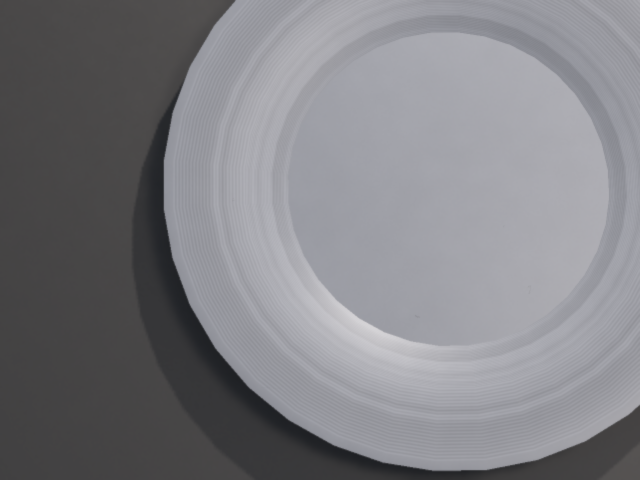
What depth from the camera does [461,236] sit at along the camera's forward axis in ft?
1.611

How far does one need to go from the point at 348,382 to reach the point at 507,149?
0.100m

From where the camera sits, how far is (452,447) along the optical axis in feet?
1.538

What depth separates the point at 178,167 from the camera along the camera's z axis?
0.485m

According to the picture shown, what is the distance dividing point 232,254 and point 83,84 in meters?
0.085

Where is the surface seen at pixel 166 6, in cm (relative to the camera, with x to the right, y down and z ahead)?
(-5.5, -8.4, 51.0)

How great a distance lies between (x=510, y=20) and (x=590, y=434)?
14.8cm

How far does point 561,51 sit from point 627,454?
0.142 meters

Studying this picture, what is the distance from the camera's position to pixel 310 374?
47.5 cm

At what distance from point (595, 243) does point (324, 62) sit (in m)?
0.114

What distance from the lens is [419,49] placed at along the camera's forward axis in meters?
0.503

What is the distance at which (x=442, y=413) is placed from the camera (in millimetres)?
473

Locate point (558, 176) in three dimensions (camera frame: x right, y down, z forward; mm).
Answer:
(83, -22, 495)

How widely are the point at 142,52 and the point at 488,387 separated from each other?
17.1cm

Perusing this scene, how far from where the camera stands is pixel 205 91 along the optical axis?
0.491m

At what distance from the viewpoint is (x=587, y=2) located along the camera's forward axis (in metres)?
0.497

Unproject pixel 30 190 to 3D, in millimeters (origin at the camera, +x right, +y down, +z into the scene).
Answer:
(-102, -17, 499)

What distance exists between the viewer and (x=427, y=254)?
19.29 inches
